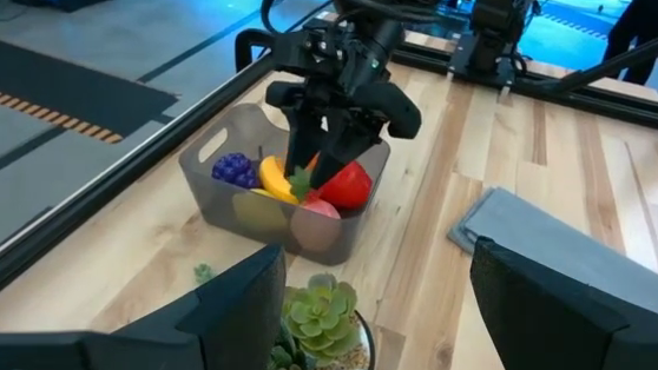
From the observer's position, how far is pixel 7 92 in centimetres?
221.5

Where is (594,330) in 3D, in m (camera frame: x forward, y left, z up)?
(0.058, -0.042, -0.023)

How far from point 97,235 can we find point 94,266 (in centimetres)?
4.2

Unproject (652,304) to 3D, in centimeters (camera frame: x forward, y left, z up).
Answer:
(37.7, -33.4, -12.3)

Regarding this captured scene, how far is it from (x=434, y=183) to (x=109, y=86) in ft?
7.930

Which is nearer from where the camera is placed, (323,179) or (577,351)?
(577,351)

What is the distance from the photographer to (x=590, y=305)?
0.210ft

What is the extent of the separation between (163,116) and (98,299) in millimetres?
1987

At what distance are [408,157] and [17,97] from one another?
252.9 cm

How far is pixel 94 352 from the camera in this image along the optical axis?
38mm

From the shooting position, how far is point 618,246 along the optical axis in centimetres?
44.7

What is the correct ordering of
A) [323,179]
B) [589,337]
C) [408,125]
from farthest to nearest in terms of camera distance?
[323,179], [408,125], [589,337]

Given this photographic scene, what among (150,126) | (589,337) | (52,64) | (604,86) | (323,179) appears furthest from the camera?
(52,64)

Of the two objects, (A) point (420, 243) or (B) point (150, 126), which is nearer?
(A) point (420, 243)

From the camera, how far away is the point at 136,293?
14.33 inches

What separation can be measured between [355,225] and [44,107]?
242.2 centimetres

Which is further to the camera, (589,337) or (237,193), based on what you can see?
(237,193)

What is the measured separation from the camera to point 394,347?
341 mm

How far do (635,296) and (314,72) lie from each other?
1.318ft

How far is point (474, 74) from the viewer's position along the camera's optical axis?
718mm

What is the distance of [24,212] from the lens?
158.0cm

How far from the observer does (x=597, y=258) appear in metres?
0.417

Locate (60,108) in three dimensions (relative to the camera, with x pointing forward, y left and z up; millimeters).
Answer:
(2135, 1475, 418)
